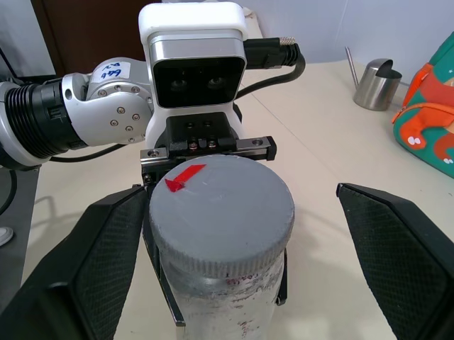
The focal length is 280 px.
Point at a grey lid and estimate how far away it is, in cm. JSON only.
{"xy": [224, 226], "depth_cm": 8.2}
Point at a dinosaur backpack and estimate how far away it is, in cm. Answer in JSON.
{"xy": [424, 122], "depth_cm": 44.6}
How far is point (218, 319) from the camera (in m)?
0.095
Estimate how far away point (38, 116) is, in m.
0.186
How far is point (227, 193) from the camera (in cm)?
9.1
